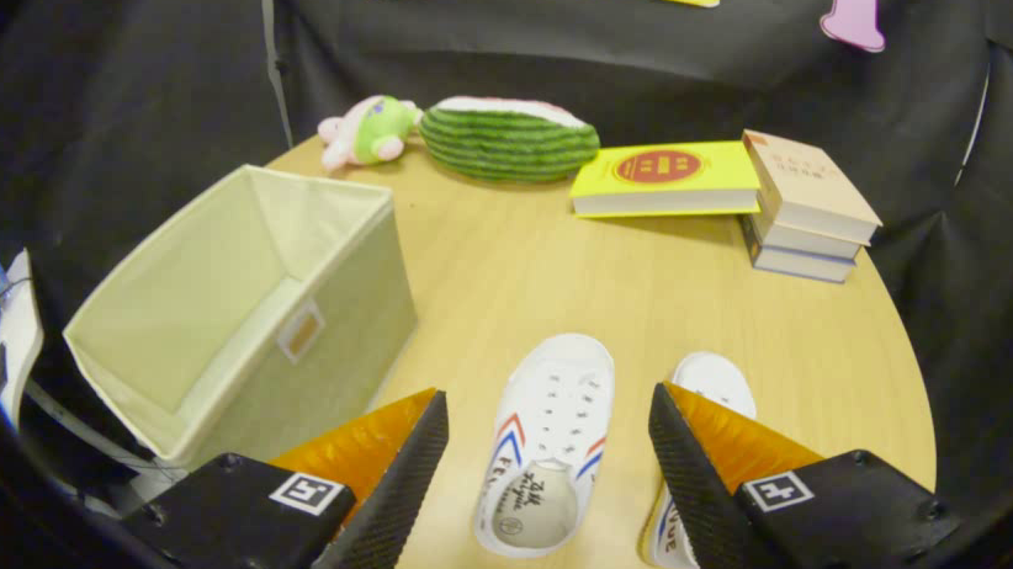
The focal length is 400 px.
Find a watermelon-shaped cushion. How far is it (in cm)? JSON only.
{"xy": [500, 139], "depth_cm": 56.1}
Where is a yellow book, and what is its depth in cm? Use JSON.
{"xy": [659, 179], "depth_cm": 54.1}
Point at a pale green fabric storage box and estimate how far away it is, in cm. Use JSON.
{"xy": [237, 336], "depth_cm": 32.5}
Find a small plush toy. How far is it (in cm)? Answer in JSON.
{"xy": [364, 136], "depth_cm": 58.7}
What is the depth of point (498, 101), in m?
0.571
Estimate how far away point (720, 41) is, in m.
0.622
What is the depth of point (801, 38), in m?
0.565
